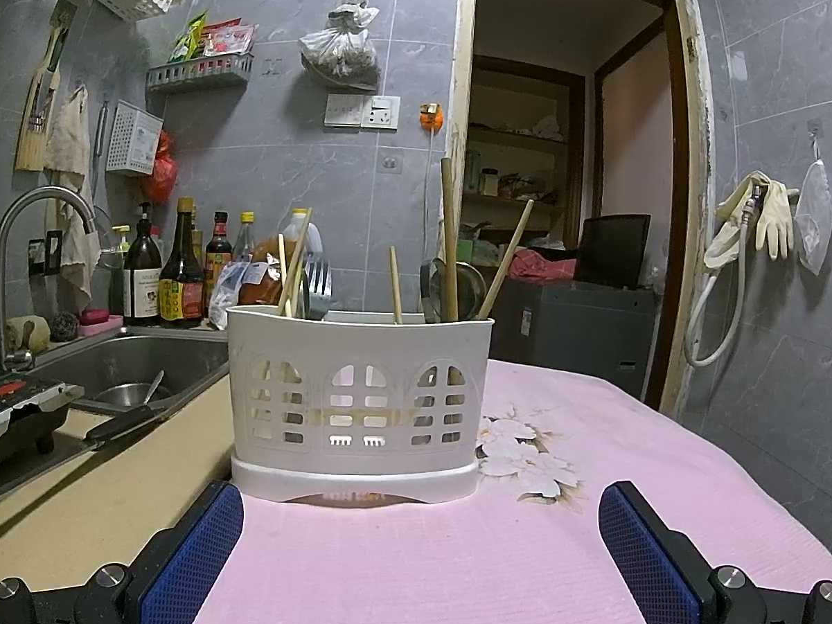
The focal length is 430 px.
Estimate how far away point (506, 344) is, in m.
1.637
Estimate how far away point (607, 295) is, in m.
1.364
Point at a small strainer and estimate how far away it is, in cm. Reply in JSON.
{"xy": [469, 293], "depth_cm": 30.9}
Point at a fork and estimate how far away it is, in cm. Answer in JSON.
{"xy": [316, 288], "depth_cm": 32.4}
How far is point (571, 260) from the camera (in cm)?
189.7
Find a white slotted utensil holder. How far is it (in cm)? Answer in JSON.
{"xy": [356, 406], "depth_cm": 26.8}
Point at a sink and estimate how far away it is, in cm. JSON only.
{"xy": [138, 368], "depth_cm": 69.9}
